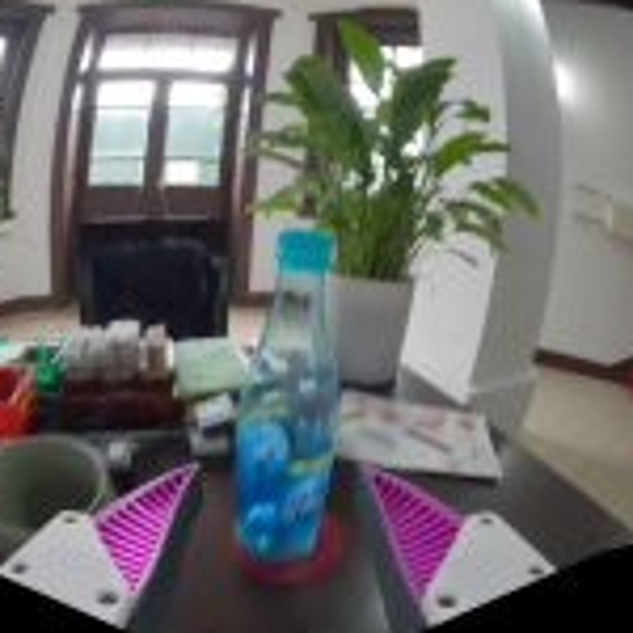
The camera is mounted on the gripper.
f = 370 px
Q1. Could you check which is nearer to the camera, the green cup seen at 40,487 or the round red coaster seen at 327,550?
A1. The green cup

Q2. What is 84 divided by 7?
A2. 12

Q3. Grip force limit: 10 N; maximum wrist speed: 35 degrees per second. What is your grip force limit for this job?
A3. 10 N

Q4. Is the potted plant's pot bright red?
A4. No, the pot is white.

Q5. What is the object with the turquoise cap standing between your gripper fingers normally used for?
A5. Holding a drink

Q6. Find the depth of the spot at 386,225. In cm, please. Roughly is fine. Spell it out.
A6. Forty-nine centimetres

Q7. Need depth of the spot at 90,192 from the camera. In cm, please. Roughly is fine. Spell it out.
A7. Two hundred ninety-two centimetres

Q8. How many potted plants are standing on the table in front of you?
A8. One

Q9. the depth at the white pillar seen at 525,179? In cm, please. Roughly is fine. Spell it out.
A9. One hundred four centimetres

